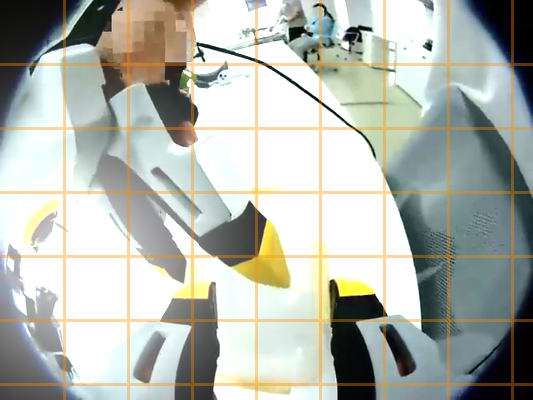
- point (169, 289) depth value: 0.202 m
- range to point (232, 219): 0.067 m
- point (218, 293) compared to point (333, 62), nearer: point (218, 293)
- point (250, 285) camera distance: 0.189 m
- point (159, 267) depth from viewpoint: 0.114 m
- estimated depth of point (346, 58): 2.554 m
